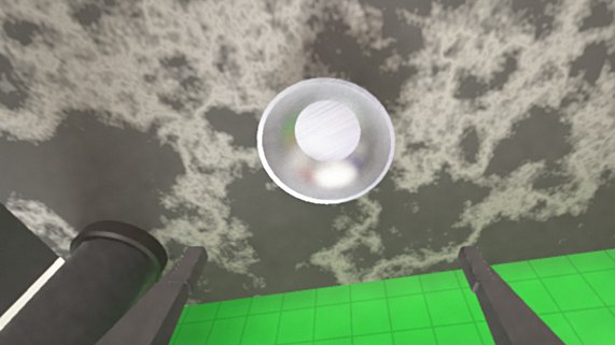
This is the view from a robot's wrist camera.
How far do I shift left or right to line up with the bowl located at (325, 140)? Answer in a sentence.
The off-center distance of the bowl from the gripper centerline is 8mm to the left.

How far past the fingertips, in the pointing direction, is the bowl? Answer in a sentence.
Moving straight along its axis, the tool tip reaches the level of the bowl after 151mm.

